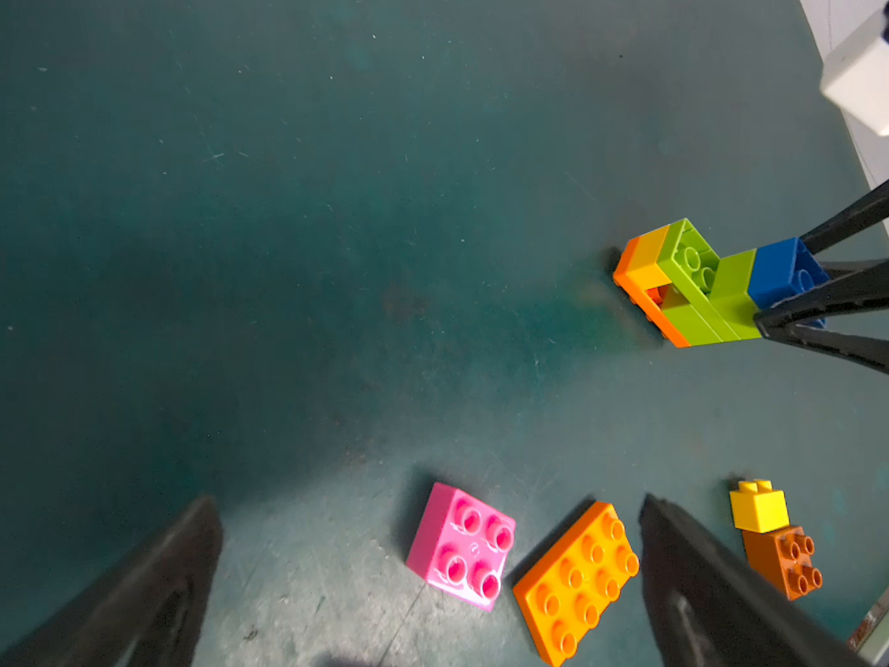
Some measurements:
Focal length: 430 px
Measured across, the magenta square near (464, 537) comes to 4 centimeters.
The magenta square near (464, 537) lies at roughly 16 centimeters from the camera.
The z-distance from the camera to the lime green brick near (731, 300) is 22 centimeters.
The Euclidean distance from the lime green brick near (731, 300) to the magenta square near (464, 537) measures 17 centimeters.
